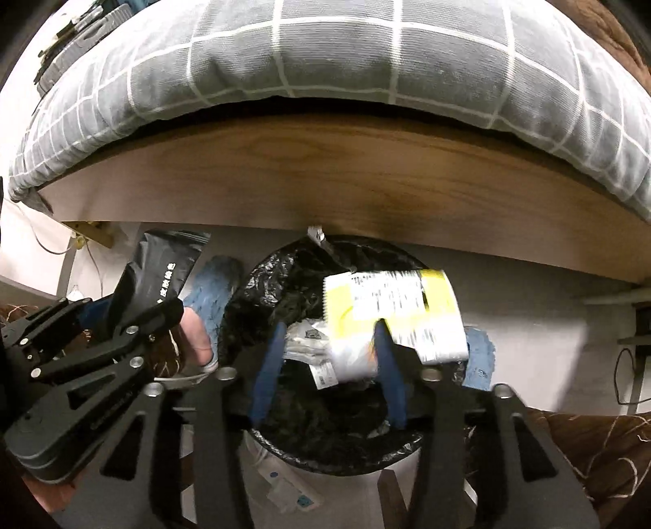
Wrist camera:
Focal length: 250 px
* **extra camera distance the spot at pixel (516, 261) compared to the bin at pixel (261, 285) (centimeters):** 21.3
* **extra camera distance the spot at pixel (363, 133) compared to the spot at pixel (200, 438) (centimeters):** 8.9
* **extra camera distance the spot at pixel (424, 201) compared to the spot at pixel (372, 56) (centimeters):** 12.1
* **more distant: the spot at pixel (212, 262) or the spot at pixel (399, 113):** spot at pixel (212, 262)
